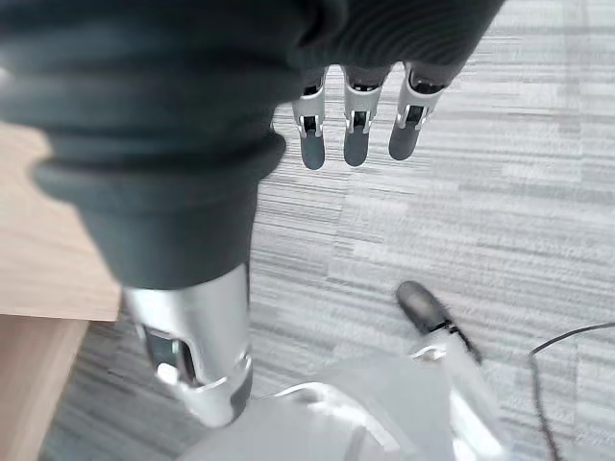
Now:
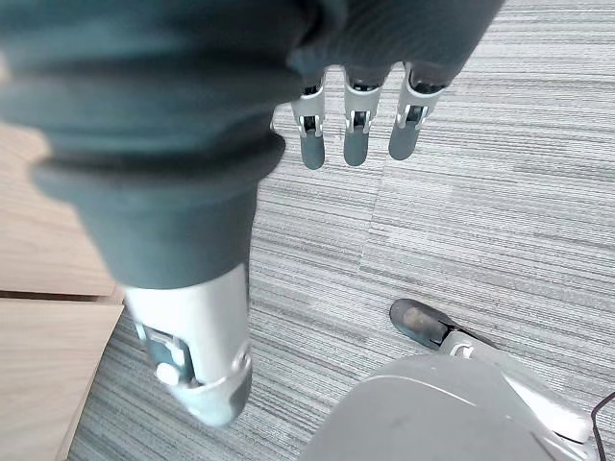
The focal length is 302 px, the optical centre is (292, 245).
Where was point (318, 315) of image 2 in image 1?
[287, 327]
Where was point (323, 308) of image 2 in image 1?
[292, 320]
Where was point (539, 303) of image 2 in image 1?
[486, 305]
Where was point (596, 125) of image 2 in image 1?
[526, 149]
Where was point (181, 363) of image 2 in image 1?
on the gripper
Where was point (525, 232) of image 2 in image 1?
[470, 243]
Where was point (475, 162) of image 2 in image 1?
[426, 182]
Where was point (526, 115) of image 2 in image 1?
[466, 141]
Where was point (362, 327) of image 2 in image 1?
[329, 336]
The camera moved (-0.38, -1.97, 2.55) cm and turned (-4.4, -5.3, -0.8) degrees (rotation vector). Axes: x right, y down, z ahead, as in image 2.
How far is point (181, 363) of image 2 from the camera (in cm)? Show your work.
In image 1: it moves with the camera, so can't triangulate
Estimated depth ≈ 7.4 cm
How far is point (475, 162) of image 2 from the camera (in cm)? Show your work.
In image 1: (426, 182)
Lens distortion: small
Corrected for the turn = (426, 182) rotated by (4.4, 5.3, 0.8) degrees = (465, 156)
Parallax in x = 465 − 475 = -10 px
Pixels from centre = 465 − 292 = 173 px
Depth = (focal length × move right − pixels from centre × move ahead) ÷ parallax = (302 × (-0.38) − 173 × 2.55) ÷ (-10) = (-114.76 − 441.15) ÷ (-10) = -555.91 ÷ (-10) = 55.6 cm
